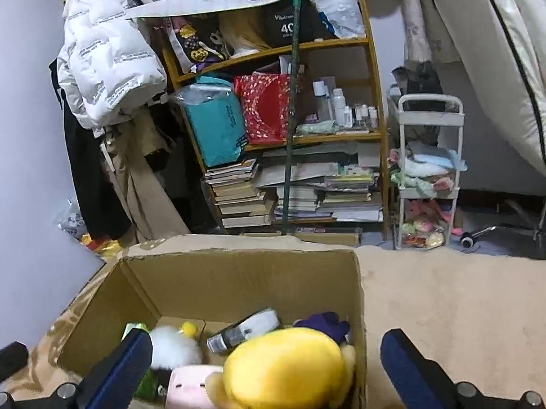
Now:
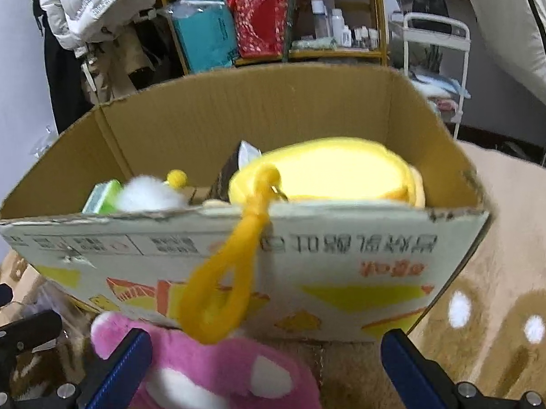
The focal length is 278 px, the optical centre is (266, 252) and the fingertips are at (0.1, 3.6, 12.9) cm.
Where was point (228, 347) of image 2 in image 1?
out of view
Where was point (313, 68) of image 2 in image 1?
[289, 253]
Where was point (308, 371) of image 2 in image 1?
out of view
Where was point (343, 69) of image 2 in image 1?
[312, 252]
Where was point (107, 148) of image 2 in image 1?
[134, 291]
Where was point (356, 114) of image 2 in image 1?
[320, 283]
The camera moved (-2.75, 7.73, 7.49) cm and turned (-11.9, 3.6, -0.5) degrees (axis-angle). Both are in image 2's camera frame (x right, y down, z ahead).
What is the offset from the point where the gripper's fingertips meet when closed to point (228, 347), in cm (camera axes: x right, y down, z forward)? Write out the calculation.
Match in image 1: out of view, so can't triangulate
Estimated depth: about 10.8 cm
Right of the camera: about -1.6 cm
Down from the camera: about 3.9 cm
From the fingertips = (right, down, depth) - fingertips = (-1.6, 3.9, 10.8) - (0.1, 3.6, 12.9) = (-1.7, 0.3, -2.1) cm
Between the fingers? yes
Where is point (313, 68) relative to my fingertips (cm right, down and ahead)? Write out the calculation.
Match in image 1: (289, 253)
Lens distortion: too large to triangulate
Estimated depth: about 15.5 cm
Right of the camera: about 3.1 cm
Down from the camera: about -12.3 cm
From the fingertips = (right, down, depth) - fingertips = (3.1, -12.3, 15.5) - (0.1, 3.6, 12.9) = (3.0, -15.9, 2.6) cm
Between the fingers? no
